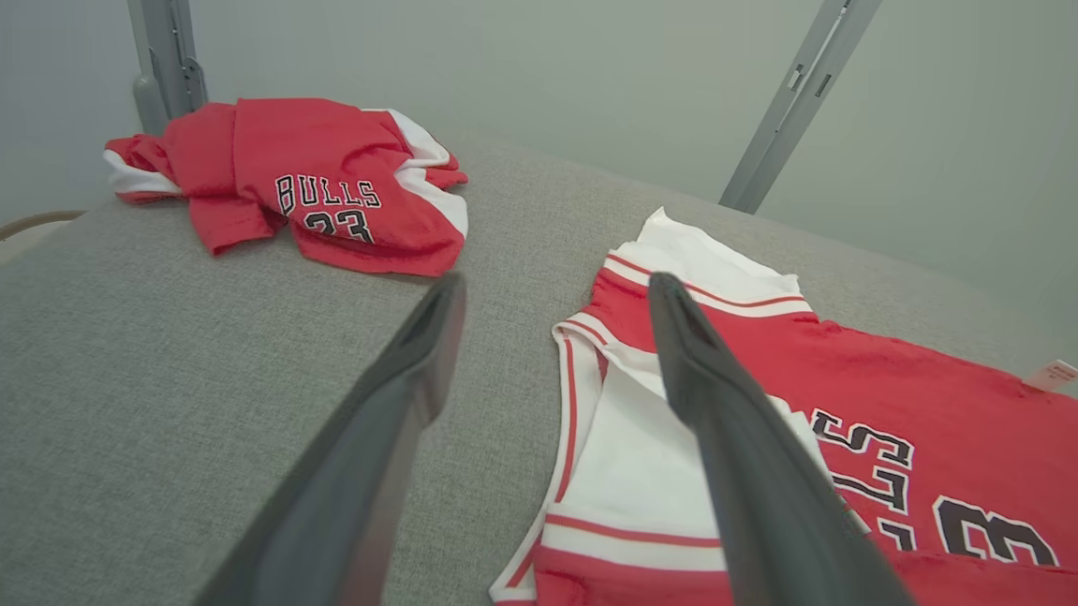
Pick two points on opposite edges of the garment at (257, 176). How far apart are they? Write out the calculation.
Actual size ≈ 23.7 cm
Opposite edges: (105, 159), (462, 199)
Size in the image = √((462 - 105)² + (199 - 159)²) = 359 px
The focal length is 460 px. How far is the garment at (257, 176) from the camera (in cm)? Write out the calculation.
Depth = focal length × actual size / size in the image = 460 × 23.7 / 359 = 30.4 cm
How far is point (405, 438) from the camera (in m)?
0.073
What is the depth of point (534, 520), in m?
0.200
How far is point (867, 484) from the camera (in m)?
0.246
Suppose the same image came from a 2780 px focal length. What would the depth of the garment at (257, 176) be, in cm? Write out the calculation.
Depth = focal length × actual size / size in the image = 2780 × 23.7 / 359 = 183.5 cm
